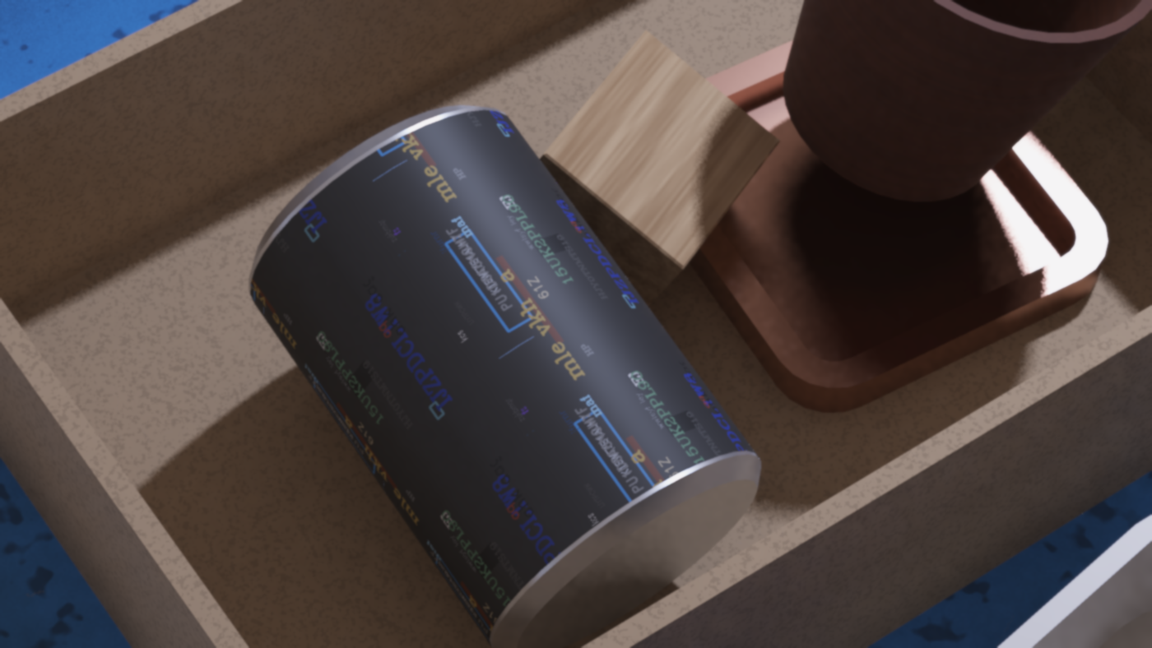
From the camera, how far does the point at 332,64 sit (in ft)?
2.720

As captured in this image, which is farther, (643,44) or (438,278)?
(643,44)

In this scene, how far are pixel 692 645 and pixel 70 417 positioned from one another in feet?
0.475

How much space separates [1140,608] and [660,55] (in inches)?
7.02

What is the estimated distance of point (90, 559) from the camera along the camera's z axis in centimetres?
76.6

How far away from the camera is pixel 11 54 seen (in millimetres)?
871

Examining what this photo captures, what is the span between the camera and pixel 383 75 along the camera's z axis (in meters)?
0.846

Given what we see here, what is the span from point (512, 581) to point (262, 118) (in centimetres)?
16.6

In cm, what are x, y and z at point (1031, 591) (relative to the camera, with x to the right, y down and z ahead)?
(10.9, 6.4, 78.8)

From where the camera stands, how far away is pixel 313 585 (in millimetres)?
781

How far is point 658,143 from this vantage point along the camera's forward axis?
2.631 feet

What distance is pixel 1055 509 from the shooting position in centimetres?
78.7

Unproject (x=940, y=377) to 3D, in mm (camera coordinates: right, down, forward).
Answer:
(91, 13, 818)

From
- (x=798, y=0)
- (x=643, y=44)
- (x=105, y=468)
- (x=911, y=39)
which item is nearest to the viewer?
(x=105, y=468)

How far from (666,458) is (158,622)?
0.119 m

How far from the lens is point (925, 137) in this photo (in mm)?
791

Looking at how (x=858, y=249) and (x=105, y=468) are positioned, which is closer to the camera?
(x=105, y=468)
